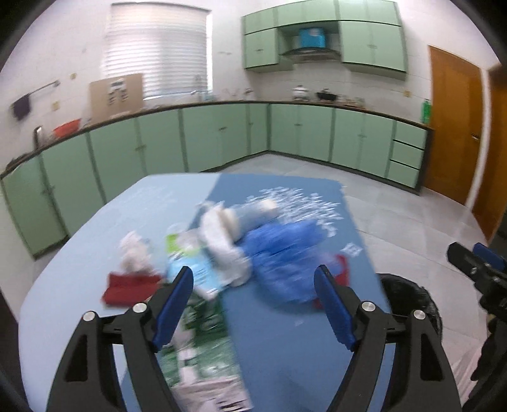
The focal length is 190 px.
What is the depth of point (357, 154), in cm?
189.5
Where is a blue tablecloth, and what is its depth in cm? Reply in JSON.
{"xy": [285, 342], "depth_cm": 15.6}
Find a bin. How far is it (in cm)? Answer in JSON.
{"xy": [409, 295], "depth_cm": 39.6}
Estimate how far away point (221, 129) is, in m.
1.940
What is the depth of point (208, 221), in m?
0.269
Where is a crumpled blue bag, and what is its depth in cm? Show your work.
Position in the image: (285, 254)
Edges: (281, 223), (284, 303)
Size in the image = √((284 − 281)² + (303 − 223)²) = 80 px
True size ≈ 8.5 cm
Distance from the camera = focal length × true size / size in the image = 190 × 8.5 / 80 = 20.2 cm
